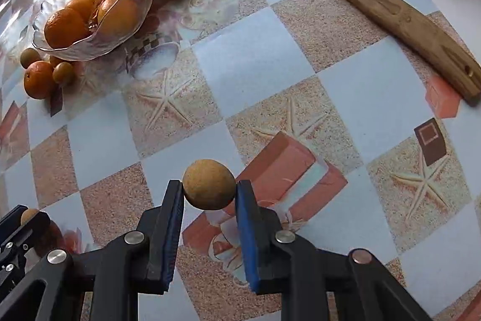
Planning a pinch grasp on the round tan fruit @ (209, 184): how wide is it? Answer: About 2.5 centimetres.
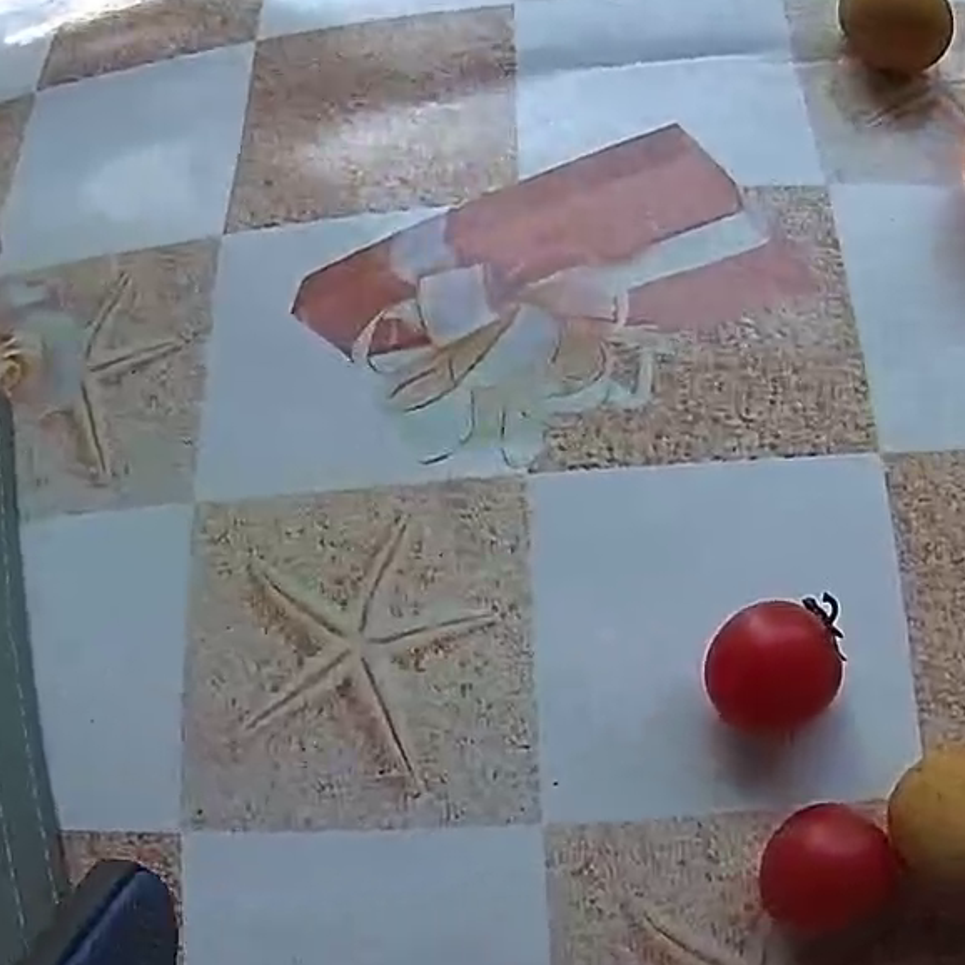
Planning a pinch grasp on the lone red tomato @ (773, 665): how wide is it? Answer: About 2.3 centimetres.
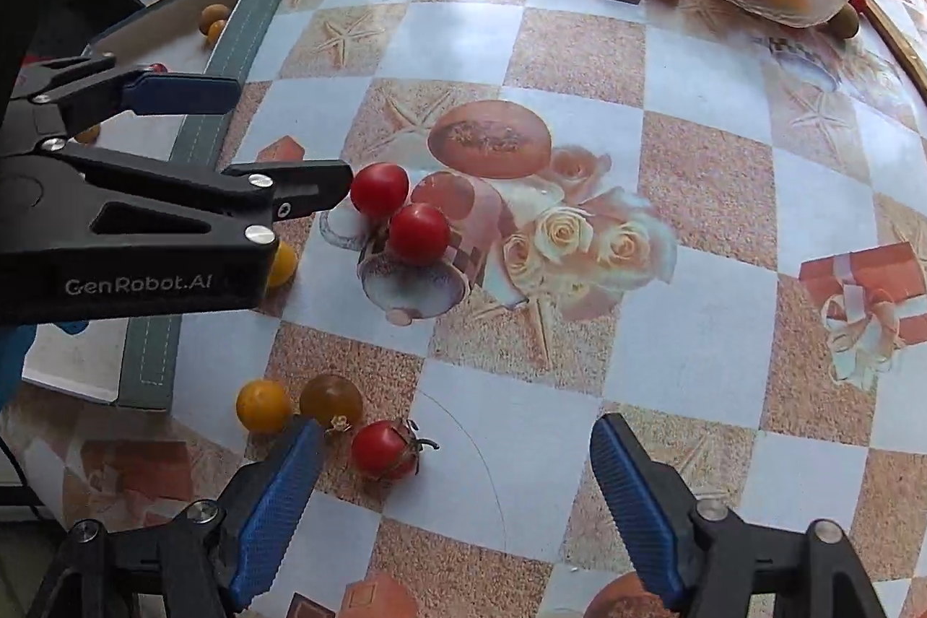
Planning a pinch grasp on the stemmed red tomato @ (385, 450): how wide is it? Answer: About 2.4 centimetres.
